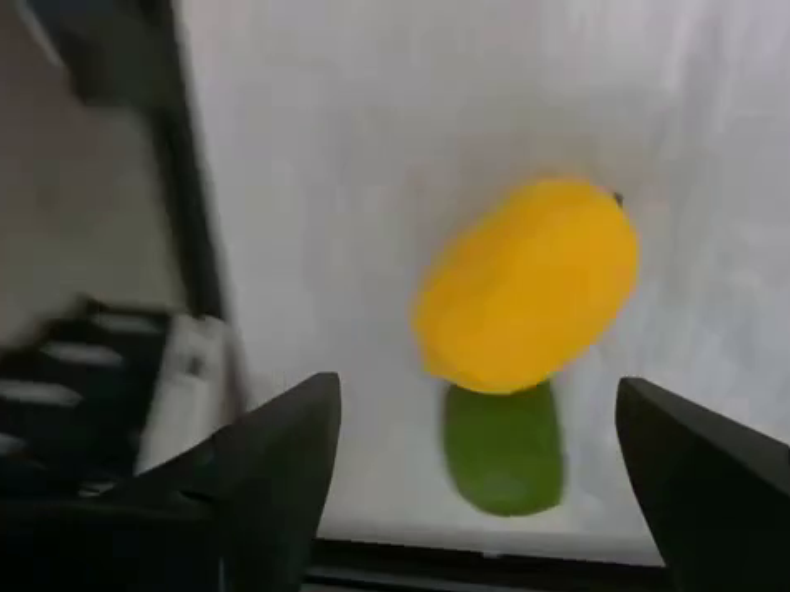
Query: When the yellow fruit located at (532, 281) is moved to the green fruit located at (502, 428), is the motion up or down in the image?
A) down
B) up
Result: A)
Query: Is the yellow fruit located at (532, 281) narrow enough for the robot's fingers, which open to 2 centimetres?
A) Yes
B) No
Result: B)
Query: Keeping the camera still, which direction would the yellow fruit located at (532, 281) have to move to be centred left-to-right in the image? Pick left or right.
A) right
B) left
Result: B)
